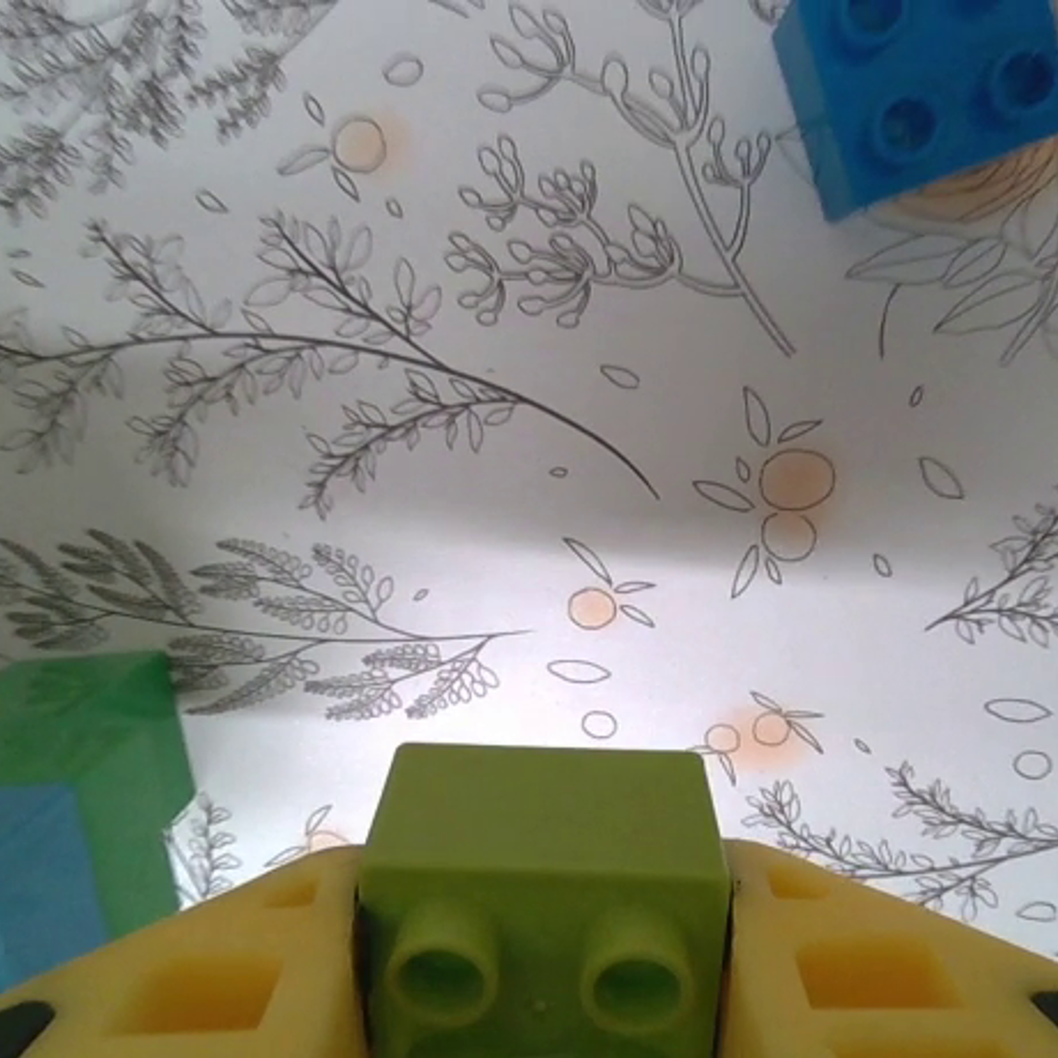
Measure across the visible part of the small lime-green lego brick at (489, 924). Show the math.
True size ≈ 3.2 cm
Edge pixels: (359, 924), (727, 924)
Apparent size = 727 - 359 = 368 px
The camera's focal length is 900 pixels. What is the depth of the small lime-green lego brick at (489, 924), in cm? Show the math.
Distance = focal length * true size / apparent size = 900 * 3.2 / 368 = 7.8 cm
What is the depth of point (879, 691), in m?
0.163
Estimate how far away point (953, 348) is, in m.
0.149
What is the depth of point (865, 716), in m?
0.164
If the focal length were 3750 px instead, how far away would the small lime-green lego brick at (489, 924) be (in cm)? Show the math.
Distance = focal length * true size / apparent size = 3750 * 3.2 / 368 = 32.6 cm
